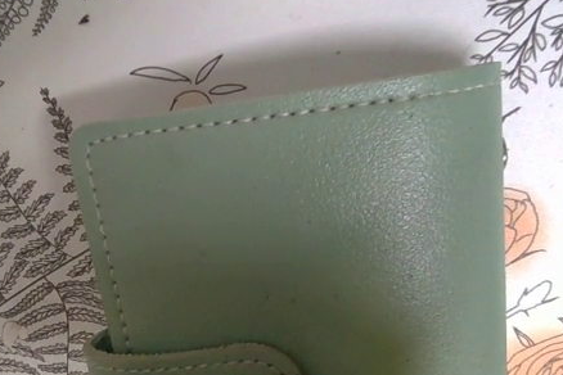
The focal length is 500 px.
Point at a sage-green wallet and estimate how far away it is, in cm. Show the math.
Position in the image: (297, 249)
Endpoints: (108, 331), (503, 298)
Size in pixels = √((503 - 108)² + (331 - 298)²) = 396 px
Real size ≈ 7.1 cm
Distance = focal length · real size / size in pixels = 500 · 7.1 / 396 = 9.0 cm
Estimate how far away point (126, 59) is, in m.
0.098
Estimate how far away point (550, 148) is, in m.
0.094
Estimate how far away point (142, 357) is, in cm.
9.3
